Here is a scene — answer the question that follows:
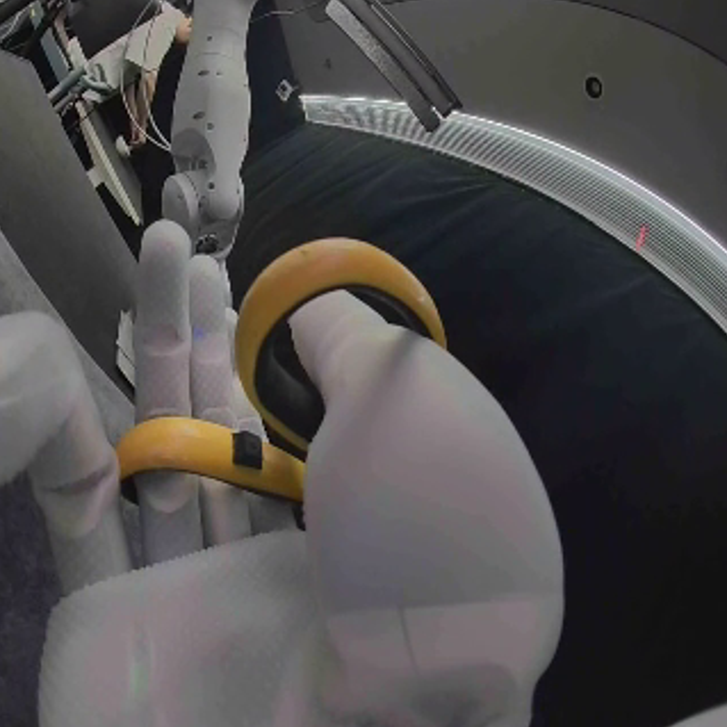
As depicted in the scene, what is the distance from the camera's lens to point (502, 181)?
1554 millimetres

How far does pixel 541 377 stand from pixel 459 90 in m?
1.274

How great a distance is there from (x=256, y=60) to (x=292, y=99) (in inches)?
16.76

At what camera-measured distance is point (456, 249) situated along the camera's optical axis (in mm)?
1327

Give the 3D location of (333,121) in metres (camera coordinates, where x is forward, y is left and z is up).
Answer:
(2.328, 0.192, 1.655)

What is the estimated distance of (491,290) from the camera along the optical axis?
117.2 cm

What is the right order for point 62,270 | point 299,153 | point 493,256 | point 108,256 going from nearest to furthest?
1. point 62,270
2. point 108,256
3. point 493,256
4. point 299,153

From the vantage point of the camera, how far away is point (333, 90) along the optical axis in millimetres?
2078

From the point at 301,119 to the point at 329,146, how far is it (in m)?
0.638

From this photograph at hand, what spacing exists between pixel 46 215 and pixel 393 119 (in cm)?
214.2

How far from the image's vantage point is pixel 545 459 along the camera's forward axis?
81.3 cm

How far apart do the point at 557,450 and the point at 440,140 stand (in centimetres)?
157.0

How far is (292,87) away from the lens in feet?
7.341

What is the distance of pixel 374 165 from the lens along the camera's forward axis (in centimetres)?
184.1

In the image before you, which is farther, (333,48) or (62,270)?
(333,48)

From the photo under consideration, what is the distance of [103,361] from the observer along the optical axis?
0.235 m

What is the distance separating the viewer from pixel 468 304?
1.160 metres

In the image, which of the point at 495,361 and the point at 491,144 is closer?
the point at 495,361

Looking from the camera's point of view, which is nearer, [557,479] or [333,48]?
[557,479]

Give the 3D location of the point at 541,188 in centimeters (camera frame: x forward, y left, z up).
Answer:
(139.4, -94.5, 72.0)

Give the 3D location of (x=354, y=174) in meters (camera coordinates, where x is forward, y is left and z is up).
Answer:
(1.808, 0.030, 0.952)

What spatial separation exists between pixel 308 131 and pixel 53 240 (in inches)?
106.77

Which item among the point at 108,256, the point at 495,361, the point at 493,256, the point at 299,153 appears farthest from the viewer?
the point at 299,153
